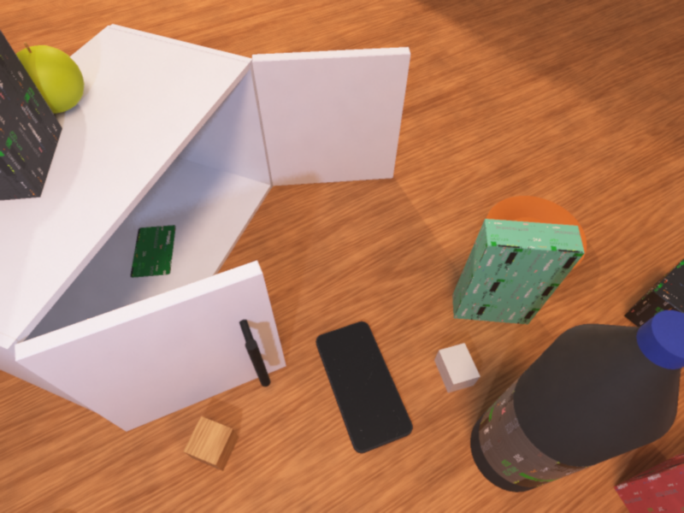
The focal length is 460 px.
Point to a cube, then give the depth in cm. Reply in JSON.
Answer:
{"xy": [211, 443], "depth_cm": 48.5}

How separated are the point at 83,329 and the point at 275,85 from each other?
1.224ft

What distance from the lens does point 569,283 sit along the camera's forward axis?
64.2 cm

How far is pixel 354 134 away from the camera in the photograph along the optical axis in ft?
2.173

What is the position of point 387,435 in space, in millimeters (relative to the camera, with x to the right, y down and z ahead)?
(51, 202, 519)

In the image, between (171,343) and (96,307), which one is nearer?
(171,343)

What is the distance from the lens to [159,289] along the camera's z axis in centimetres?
62.1

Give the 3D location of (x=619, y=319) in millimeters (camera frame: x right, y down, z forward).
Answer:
(368, 83, 612)

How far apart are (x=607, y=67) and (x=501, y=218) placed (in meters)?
0.492

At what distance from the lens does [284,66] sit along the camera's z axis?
56.2 cm

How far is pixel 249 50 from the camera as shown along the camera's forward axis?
944 mm

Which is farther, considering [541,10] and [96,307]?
[541,10]

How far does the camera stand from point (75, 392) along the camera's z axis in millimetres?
413

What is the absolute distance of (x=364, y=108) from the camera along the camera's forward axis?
626 mm

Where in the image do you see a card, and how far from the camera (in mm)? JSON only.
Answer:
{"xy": [153, 251], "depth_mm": 654}

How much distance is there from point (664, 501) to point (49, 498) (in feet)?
2.019

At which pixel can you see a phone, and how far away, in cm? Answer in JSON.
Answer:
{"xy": [363, 387], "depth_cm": 54.9}

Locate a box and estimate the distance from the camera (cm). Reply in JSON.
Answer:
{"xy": [515, 269], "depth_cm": 50.3}

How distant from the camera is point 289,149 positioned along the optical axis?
0.673 metres

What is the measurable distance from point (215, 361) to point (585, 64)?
0.911 metres

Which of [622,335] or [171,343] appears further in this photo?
[171,343]
